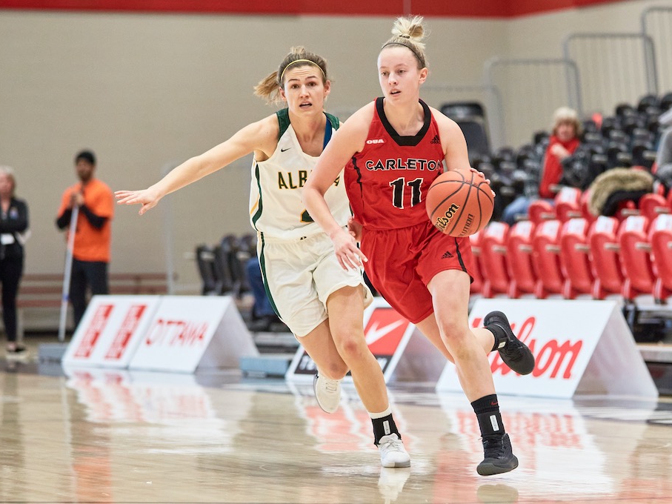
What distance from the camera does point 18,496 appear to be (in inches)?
318

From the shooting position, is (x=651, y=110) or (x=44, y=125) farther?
(x=44, y=125)

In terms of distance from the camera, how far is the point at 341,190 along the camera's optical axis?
403 inches

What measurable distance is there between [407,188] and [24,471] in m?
1.99

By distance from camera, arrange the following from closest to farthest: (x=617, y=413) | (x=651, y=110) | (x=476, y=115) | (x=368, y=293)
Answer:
(x=368, y=293), (x=617, y=413), (x=651, y=110), (x=476, y=115)

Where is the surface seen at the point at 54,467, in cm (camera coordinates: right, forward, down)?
(-121, 964, 93)

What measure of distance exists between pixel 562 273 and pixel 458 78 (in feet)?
70.9

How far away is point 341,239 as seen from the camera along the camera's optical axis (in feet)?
28.8

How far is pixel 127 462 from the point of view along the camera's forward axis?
32.4 ft

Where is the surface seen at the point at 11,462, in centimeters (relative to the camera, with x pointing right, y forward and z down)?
(-143, 991, 93)

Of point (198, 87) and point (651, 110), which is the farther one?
point (198, 87)

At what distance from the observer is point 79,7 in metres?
36.4

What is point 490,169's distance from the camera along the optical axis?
2507 cm

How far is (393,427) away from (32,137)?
27.0 metres

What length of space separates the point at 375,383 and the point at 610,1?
26.0 metres

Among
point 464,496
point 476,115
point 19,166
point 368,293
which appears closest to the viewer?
point 464,496

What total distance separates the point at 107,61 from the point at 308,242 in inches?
1068

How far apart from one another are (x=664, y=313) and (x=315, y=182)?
8.56 meters

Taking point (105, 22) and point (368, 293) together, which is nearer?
point (368, 293)

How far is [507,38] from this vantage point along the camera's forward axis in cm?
4023

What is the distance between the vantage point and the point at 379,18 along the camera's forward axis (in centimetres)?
3944

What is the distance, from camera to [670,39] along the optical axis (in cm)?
3098

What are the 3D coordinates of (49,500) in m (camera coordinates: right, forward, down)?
(-1.01, 7.89, 0.87)
